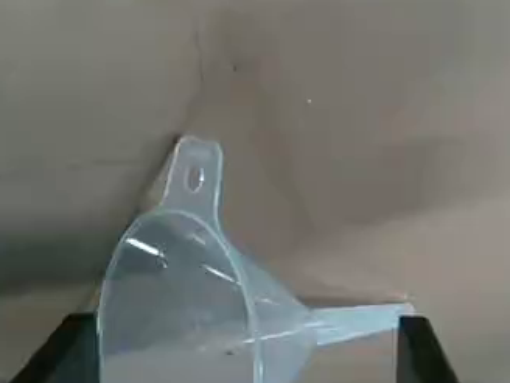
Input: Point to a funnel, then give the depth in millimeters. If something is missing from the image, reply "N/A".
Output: <188, 357>, 209 millimetres
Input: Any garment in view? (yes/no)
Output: No
